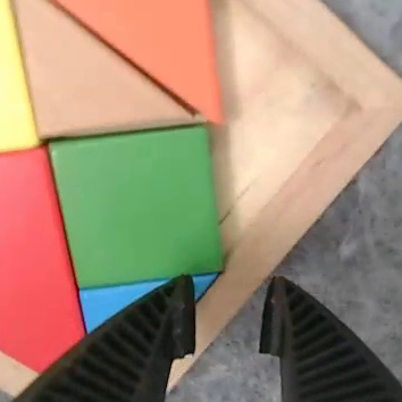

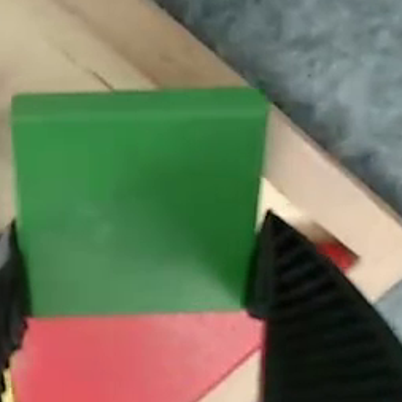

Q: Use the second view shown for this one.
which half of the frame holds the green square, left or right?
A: left
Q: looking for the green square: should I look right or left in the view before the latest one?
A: left
